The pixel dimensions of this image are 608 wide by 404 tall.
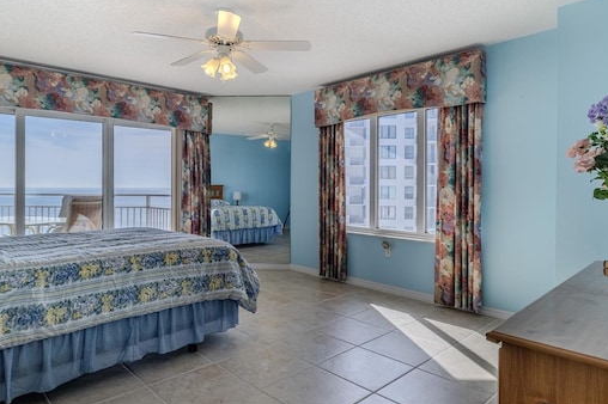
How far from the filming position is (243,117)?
682 centimetres

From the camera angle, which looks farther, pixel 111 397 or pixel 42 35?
pixel 42 35

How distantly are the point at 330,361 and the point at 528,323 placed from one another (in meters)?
1.82

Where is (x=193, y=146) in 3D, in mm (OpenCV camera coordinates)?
(-1582, -792, 5426)

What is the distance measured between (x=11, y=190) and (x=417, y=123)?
14.9 ft

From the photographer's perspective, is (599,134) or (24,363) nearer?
(599,134)

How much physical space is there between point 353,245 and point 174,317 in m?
2.74

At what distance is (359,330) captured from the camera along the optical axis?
10.9ft

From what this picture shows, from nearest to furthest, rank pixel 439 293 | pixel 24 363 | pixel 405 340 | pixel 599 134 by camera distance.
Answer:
1. pixel 599 134
2. pixel 24 363
3. pixel 405 340
4. pixel 439 293

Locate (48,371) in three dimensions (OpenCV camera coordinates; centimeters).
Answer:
(-145, 96, 211)

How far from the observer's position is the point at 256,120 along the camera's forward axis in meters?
6.95

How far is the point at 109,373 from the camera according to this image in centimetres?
247

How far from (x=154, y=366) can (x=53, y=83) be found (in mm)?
3402

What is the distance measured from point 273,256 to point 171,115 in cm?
278

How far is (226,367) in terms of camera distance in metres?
2.60

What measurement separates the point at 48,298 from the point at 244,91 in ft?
13.0

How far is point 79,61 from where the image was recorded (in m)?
3.95

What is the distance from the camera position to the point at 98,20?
2.97m

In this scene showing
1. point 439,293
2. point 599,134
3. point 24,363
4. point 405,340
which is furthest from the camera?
point 439,293

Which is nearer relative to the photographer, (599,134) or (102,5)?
(599,134)

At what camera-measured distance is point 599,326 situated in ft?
3.76

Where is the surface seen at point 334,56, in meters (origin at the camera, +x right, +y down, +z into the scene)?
(0.30, -1.47, 3.95)

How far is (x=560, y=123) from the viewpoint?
119 inches
